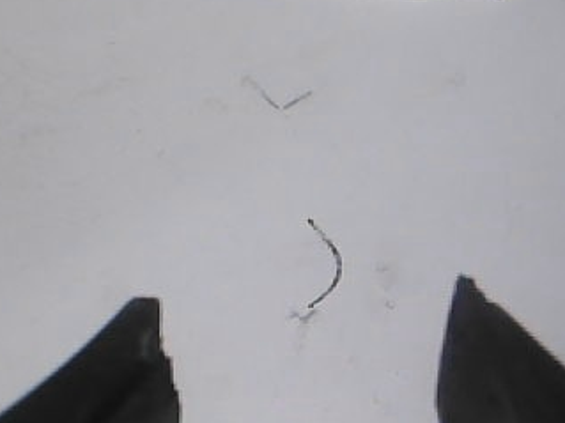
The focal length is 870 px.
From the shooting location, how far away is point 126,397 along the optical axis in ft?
0.320

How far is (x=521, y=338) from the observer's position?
10.5 cm

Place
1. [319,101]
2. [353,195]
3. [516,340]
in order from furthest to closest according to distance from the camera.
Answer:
[319,101]
[353,195]
[516,340]

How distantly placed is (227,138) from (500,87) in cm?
13.5

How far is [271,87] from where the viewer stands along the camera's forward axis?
0.423 meters

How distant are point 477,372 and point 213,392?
256 millimetres

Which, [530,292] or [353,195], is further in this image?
[353,195]

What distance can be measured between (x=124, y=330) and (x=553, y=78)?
353mm

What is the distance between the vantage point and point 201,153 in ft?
1.333

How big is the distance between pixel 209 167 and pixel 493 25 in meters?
0.163

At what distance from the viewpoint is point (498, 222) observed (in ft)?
1.253

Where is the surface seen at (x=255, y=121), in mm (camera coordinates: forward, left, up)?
(413, 13, 43)

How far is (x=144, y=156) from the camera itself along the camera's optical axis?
406 mm

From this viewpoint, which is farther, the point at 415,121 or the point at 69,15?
the point at 69,15

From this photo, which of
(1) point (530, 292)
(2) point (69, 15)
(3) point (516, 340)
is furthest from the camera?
(2) point (69, 15)

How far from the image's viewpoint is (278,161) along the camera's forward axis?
1.319 ft

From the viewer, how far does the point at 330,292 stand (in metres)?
0.370

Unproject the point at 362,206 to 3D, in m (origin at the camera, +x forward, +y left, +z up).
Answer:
(0.389, -0.036, 0.002)

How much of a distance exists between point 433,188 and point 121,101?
0.156m

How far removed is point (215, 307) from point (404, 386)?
85 millimetres

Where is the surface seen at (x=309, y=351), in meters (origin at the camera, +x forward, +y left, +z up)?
(0.358, -0.011, -0.057)

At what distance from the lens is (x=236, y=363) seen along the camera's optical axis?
357 millimetres
